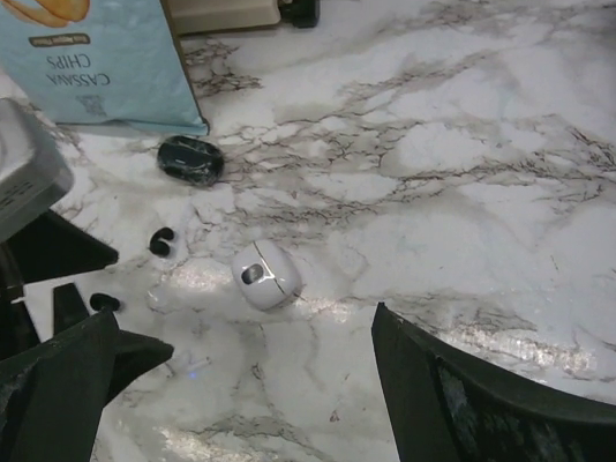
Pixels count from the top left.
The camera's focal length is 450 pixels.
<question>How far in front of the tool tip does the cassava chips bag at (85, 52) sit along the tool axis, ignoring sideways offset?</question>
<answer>29.4 centimeters</answer>
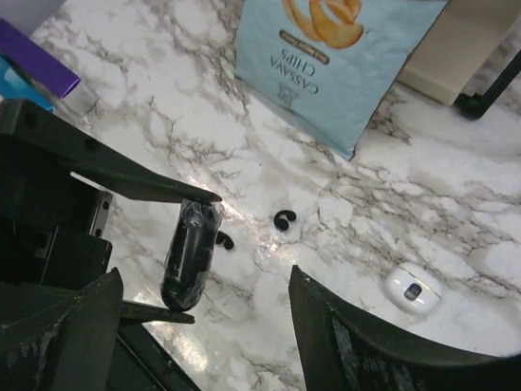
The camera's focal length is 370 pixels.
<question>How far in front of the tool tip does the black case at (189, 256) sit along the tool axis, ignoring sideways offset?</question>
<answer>4.0 centimeters</answer>
